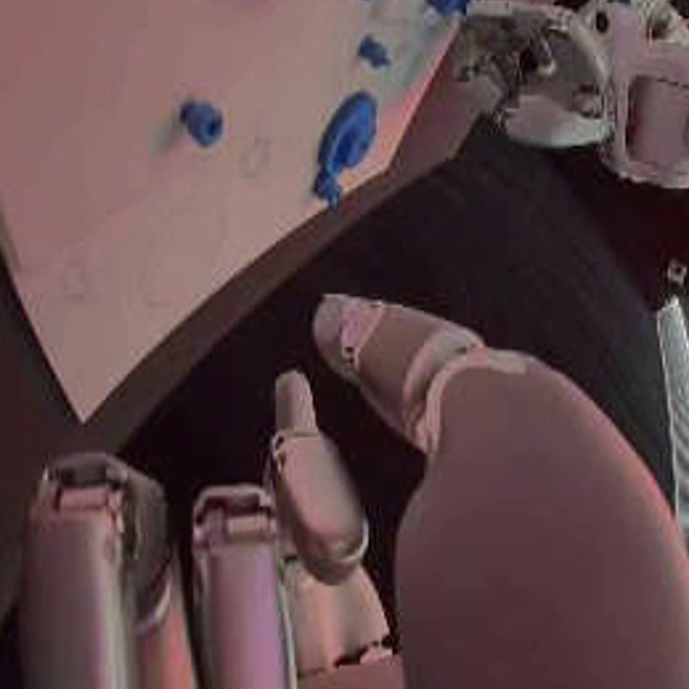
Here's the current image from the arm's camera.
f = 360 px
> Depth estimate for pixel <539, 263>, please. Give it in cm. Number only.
149.1
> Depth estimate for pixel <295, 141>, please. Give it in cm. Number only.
23.6
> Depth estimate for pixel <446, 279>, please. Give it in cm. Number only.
113.1
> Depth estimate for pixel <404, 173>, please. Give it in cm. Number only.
54.8
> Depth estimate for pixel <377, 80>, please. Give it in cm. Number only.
27.1
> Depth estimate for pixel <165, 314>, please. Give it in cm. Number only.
22.3
